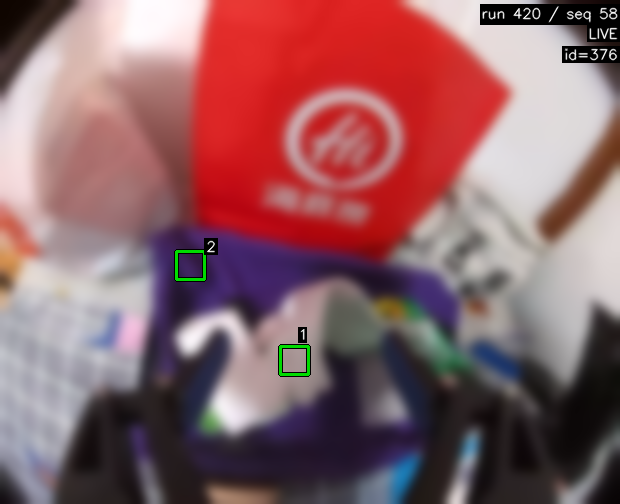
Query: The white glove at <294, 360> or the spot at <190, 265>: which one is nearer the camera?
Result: The white glove at <294, 360>.
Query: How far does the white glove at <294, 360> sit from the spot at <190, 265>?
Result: Roughly 5.2 in.
